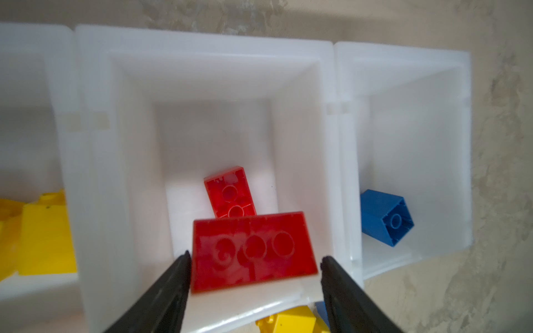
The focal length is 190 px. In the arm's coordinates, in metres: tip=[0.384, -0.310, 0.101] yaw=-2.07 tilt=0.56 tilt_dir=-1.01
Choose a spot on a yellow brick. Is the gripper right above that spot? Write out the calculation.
Yellow brick: pixel (295, 320)
Going straight down, the gripper lands at: (259, 267)
Gap right in the image ≈ 0.046 m
Gap up in the image ≈ -0.073 m
Image right, in the arm's axes = (cos(yaw), sin(yaw)) = (cos(-2.07), sin(-2.07)) = (-0.479, -0.878)
Image up, in the arm's axes = (-sin(yaw), cos(yaw)) = (0.878, -0.479)
Move = gap right × image right + gap up × image up = 0.046 × (-0.479, -0.878) + (-0.073) × (0.878, -0.479) = (-0.086, -0.005) m
Goal = tip + move = (0.384, -0.310) + (-0.086, -0.005) = (0.298, -0.315) m
Distance to move = √((-0.086)² + (-0.005)²) = 0.086 m
Lined up (within 0.02 m)? 0.086 ≥ 0.02, so no
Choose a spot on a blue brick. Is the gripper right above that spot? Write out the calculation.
Blue brick: pixel (386, 216)
Going straight down, the gripper lands at: (259, 267)
Gap right in the image ≈ 0.138 m
Gap up in the image ≈ 0.004 m
Image right, in the arm's axes = (cos(yaw), sin(yaw)) = (cos(-2.07), sin(-2.07)) = (-0.479, -0.878)
Image up, in the arm's axes = (-sin(yaw), cos(yaw)) = (0.878, -0.479)
Move = gap right × image right + gap up × image up = 0.138 × (-0.479, -0.878) + 0.004 × (0.878, -0.479) = (-0.063, -0.123) m
Goal = tip + move = (0.384, -0.310) + (-0.063, -0.123) = (0.321, -0.433) m
Distance to move = √((-0.063)² + (-0.123)²) = 0.138 m
Lined up (within 0.02 m)? 0.138 ≥ 0.02, so no
